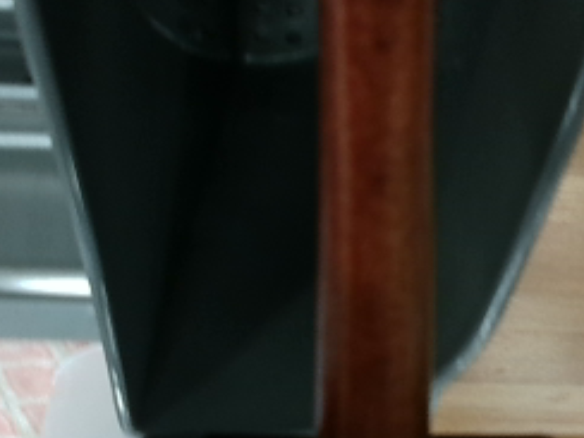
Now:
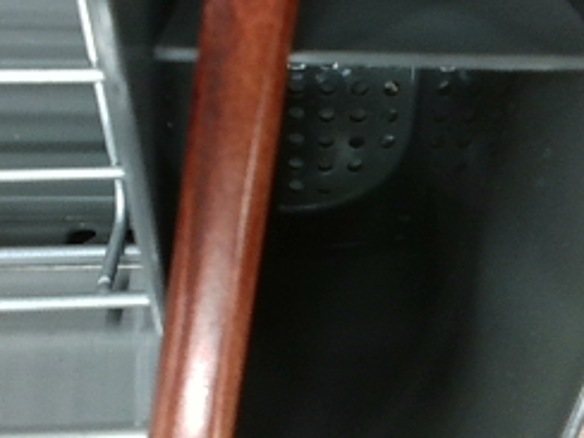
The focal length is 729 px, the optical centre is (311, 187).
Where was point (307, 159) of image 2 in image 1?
[274, 1]
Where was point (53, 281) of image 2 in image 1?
out of view
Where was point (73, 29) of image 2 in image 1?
out of view
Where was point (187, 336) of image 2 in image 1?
moved
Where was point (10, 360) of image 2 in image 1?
out of view
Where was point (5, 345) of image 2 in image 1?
out of view
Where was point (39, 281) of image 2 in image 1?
out of view
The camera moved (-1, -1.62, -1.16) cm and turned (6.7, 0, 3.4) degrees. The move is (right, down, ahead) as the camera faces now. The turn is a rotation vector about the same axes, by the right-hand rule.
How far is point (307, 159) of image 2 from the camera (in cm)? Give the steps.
Match in image 1: (274, 1)
Lens distortion: small
Corrected for the turn = (274, 1) rotated by (-6.7, 0, -3.4) degrees = (267, 92)
Parallax in y = 92 - 159 = -67 px
Pixels from centre = 92 - 187 = -95 px
Depth = (focal length * move down - pixels from centre * move ahead) / parallax = (729 * (-1.62) - (-95) * (-1.16)) / (-67) = (-1180.98 - 110.2) / (-67) = -1291.18 / (-67) = 19.3 cm
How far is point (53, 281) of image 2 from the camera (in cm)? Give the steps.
Match in image 1: out of view, so can't triangulate
Depth by eye: about 19.6 cm
